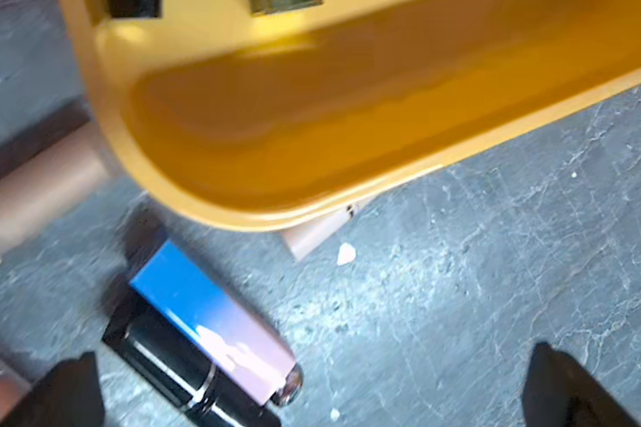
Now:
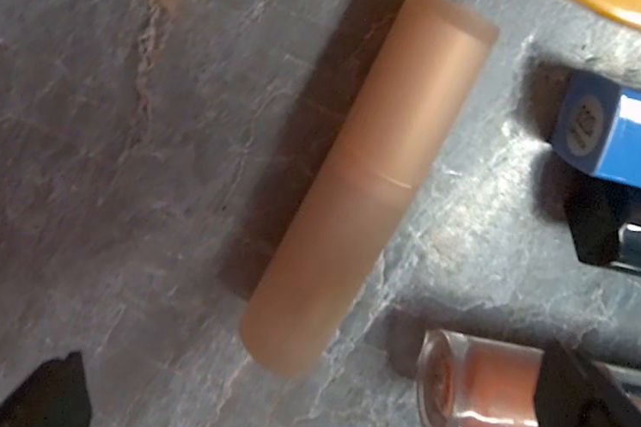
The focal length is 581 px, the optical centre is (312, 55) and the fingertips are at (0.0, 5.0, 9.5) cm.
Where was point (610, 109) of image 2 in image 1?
[155, 252]
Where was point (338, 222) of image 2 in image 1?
out of view
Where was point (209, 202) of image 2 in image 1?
out of view
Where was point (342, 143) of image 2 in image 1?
out of view
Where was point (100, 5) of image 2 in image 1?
out of view
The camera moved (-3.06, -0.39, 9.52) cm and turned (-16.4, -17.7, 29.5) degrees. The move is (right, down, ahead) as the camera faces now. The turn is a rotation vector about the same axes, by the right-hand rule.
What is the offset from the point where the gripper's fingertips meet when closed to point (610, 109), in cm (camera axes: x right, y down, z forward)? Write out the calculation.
In image 1: (155, 252)
Lens distortion: small
With the camera's turn undone = (155, 252) rotated by (16.4, 17.7, -29.5) degrees = (403, 86)
Shift in x = 403 - 610 = -207 px
Pixels from centre = 403 - 312 = 91 px
Depth = (focal length * move right - pixels from centre * move ahead) / shift = (581 * (-3.06) - 91 * 9.52) / (-207) = (-1777.86 - 866.32) / (-207) = -2644.18 / (-207) = 12.8 cm
Right of the camera = (x - centre x) * depth / focal length = (610 - 312) * 12.8 / 581 = 6.6 cm
Down from the camera = (y - centre y) * depth / focal length = (109 - 55) * 12.8 / 581 = 1.2 cm
Offset = (right, down, depth) - fingertips = (6.6, 1.2, 12.8) - (0.0, 5.0, 9.5) = (6.6, -3.8, 3.3) cm
Between the fingers? no
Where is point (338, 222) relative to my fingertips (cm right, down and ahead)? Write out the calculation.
In image 1: out of view, so can't triangulate
Estimated depth ~ 12.3 cm
Right of the camera ~ 0.5 cm
Down from the camera ~ 3.3 cm
Offset = (right, down, depth) - fingertips = (0.5, 3.3, 12.3) - (0.0, 5.0, 9.5) = (0.5, -1.7, 2.8) cm
Between the fingers? no
